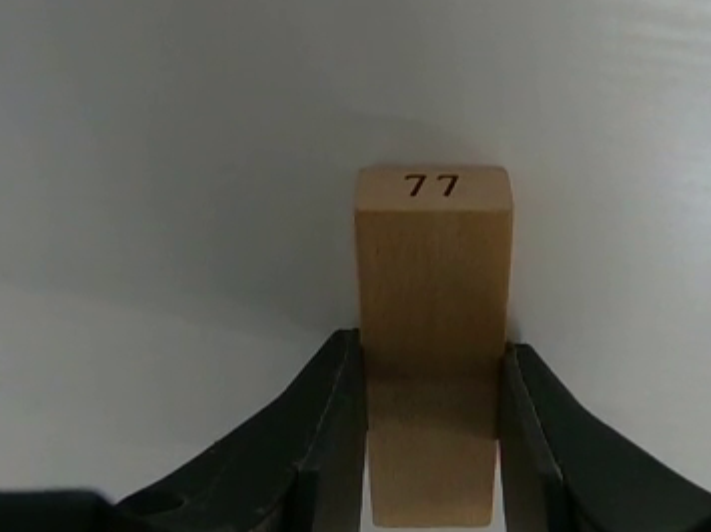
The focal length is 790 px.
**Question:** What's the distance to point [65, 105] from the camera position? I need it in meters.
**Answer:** ~0.132m

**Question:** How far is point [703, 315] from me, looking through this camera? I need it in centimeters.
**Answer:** ~13.7cm

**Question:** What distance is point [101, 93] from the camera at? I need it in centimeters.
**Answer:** ~13.0cm

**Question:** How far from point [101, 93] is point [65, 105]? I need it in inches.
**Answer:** ~0.3in

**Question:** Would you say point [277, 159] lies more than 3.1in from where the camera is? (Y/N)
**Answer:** Y

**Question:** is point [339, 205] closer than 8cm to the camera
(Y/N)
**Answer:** N

